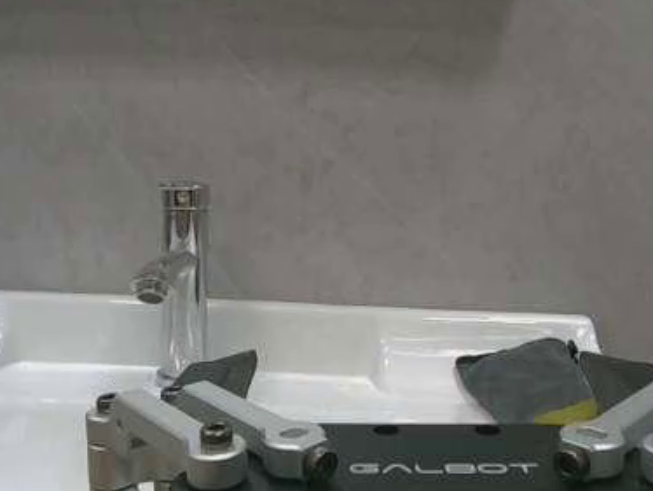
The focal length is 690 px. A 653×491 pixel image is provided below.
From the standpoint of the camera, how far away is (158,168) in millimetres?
707

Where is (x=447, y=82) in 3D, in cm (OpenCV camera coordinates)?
(12.5, -16.7, 68.2)

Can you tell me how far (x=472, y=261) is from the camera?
699 millimetres

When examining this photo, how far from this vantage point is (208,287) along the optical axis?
28.20 inches

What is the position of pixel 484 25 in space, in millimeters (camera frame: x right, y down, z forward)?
(162, -226, 674)

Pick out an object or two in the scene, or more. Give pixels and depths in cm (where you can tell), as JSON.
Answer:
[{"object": "dark towel", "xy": [533, 381], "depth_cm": 57.0}, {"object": "chrome tap", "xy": [182, 280]}]

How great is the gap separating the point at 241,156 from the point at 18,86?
237 millimetres

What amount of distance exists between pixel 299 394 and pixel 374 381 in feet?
0.247

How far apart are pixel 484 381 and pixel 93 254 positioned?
0.412m

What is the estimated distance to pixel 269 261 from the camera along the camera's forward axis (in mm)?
710

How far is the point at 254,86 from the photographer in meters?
0.693

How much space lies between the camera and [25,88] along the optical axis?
0.706m

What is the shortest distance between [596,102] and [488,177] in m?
0.137

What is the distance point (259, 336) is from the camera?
0.693m

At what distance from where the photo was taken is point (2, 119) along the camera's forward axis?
2.331ft
